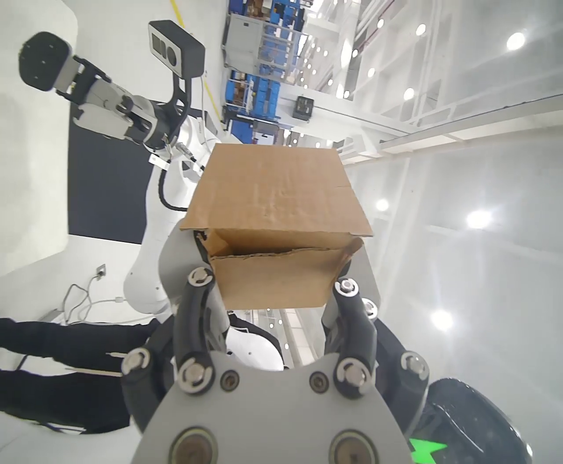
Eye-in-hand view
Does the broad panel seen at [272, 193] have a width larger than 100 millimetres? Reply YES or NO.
NO

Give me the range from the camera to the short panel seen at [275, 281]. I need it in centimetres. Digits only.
11.6

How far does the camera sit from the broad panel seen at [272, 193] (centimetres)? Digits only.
10.8

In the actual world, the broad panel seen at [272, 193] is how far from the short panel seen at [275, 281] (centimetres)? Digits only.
4.8

